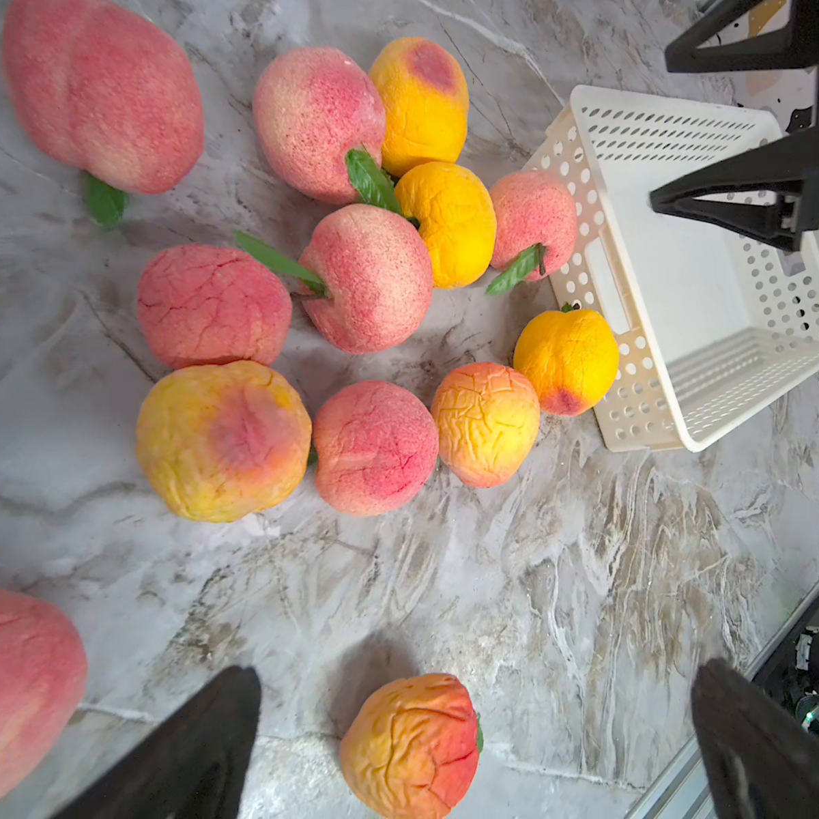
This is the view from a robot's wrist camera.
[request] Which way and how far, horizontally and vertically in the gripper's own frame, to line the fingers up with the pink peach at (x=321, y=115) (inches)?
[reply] The sideways and vertical offset from the gripper's axis to the pink peach at (x=321, y=115) is 3.0 in left and 4.5 in up.
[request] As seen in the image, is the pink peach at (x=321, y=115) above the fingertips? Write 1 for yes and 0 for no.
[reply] 1.
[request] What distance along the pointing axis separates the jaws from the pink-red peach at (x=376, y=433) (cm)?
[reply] Something like 13.2 cm.
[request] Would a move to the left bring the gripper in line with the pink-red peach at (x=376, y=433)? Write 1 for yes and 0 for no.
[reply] 1
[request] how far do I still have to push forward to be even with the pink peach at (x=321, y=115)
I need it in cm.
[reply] 21.1 cm more.
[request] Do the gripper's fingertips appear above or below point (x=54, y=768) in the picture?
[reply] The gripper's fingertips appear above point (x=54, y=768) in the picture.
